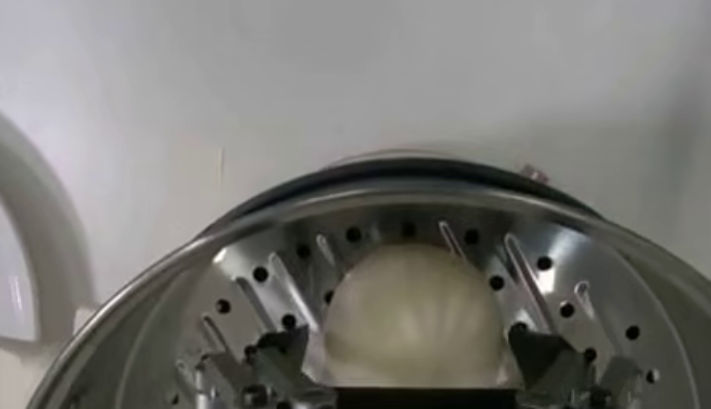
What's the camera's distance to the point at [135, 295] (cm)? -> 17.1 cm.
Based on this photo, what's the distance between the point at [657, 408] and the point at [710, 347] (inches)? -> 1.7 in.
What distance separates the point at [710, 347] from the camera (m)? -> 0.217 m.
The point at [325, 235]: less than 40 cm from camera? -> Yes.
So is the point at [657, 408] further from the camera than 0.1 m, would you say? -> Yes.
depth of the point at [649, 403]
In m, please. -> 0.241 m.
